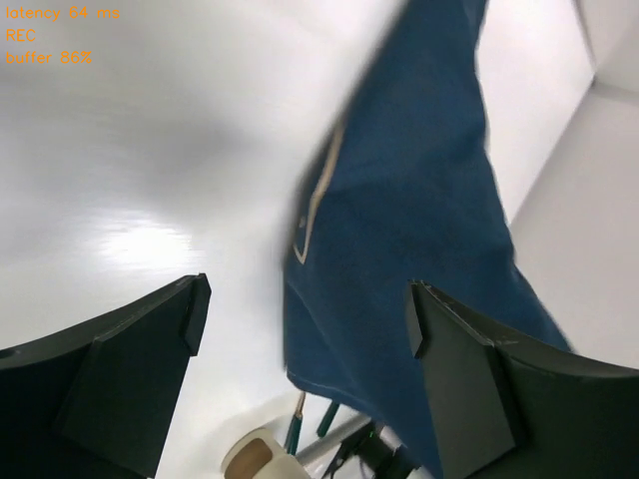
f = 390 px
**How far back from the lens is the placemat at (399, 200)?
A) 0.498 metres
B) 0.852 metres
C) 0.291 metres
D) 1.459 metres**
C)

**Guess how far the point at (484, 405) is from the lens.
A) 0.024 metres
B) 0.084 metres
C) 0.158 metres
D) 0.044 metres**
B)

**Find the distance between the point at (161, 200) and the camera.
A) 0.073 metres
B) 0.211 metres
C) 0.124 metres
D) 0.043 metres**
B)

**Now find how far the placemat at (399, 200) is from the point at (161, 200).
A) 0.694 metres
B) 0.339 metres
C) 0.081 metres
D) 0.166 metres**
D)

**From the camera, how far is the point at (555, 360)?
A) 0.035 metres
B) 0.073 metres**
B)

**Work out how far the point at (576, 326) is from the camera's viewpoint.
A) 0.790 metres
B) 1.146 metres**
A)

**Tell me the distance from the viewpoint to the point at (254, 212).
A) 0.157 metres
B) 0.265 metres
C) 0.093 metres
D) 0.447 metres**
B)

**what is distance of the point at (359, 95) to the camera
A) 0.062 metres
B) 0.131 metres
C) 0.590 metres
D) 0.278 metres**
D)

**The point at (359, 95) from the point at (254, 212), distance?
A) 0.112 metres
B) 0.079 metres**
A)

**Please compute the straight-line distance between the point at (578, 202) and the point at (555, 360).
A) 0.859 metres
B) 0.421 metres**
A)

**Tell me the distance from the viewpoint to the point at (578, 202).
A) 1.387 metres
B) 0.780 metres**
B)

